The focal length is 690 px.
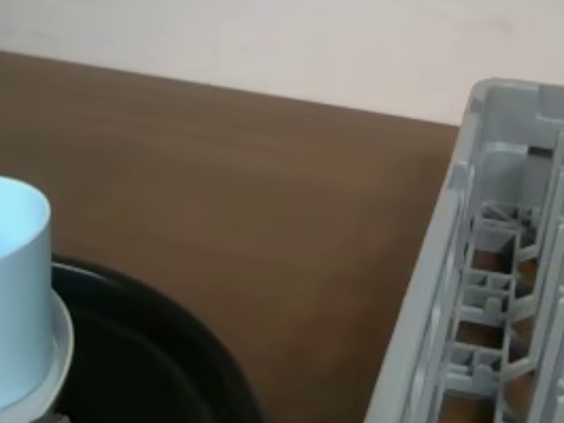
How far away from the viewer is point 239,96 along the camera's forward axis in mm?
674

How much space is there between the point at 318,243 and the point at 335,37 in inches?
9.73

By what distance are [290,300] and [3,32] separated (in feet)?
1.697

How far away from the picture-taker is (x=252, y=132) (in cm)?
60.6

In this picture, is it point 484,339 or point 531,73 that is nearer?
point 484,339

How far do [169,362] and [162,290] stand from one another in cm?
7.1

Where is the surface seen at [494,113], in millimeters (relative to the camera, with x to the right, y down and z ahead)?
(136, -63, 425)

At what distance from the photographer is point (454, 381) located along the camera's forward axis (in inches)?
12.69

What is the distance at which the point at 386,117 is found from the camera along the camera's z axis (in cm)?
63.6

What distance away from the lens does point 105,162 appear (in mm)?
557

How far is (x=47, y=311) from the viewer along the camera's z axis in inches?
12.21

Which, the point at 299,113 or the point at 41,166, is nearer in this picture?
the point at 41,166

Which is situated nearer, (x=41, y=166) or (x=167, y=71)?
(x=41, y=166)

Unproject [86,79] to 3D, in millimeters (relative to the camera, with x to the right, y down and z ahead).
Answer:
(-183, -127, 706)

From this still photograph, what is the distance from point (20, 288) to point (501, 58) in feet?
1.429

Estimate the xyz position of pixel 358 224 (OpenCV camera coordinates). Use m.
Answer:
(0.054, 0.009, 0.476)

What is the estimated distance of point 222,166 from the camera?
0.550 metres

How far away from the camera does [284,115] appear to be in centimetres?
63.4

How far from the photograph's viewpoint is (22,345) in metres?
0.301

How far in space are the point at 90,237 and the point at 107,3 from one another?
1.060ft

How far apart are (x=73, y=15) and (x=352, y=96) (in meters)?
0.291

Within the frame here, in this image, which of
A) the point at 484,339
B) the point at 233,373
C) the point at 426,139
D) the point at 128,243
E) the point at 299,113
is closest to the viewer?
the point at 233,373

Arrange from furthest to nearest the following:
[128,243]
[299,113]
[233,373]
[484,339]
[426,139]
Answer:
[299,113] > [426,139] > [128,243] > [484,339] > [233,373]
